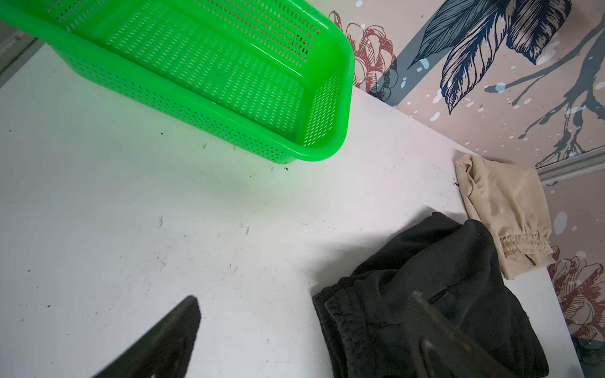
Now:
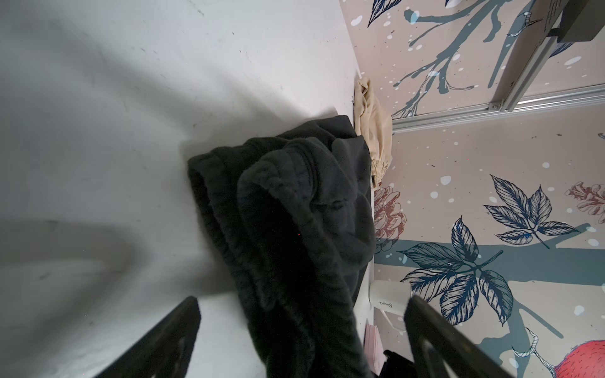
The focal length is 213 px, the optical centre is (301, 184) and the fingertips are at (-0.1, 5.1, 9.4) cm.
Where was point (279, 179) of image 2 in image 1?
[338, 310]
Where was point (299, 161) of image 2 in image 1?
[352, 295]
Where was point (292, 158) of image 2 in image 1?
[349, 294]
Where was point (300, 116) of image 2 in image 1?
[383, 237]
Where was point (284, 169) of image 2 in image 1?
[343, 302]
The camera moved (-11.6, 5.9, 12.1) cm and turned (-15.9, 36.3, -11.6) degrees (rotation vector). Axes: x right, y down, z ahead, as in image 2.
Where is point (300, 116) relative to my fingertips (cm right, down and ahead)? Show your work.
Match in image 1: (383, 237)
Lens distortion: small
Without the rotation = (383, 237) rotated by (15.9, -36.3, 11.6) degrees = (237, 176)
Shift in x = 237 - 300 = -63 px
Pixels from centre = 237 - 301 = -64 px
Depth = (focal length · move right - pixels from centre · move ahead) / shift = (213 · (-11.6) - (-64) · 12.1) / (-63) = (-2470.8 - (-774.4)) / (-63) = -1696.4 / (-63) = 26.9 cm
Right of the camera ≈ -0.1 cm
Down from the camera ≈ -8.1 cm
Offset = (right, down, depth) - fingertips = (-0.1, -8.1, 26.9) - (-0.1, 5.1, 9.4) = (0.0, -13.2, 17.5) cm
Between the fingers? no
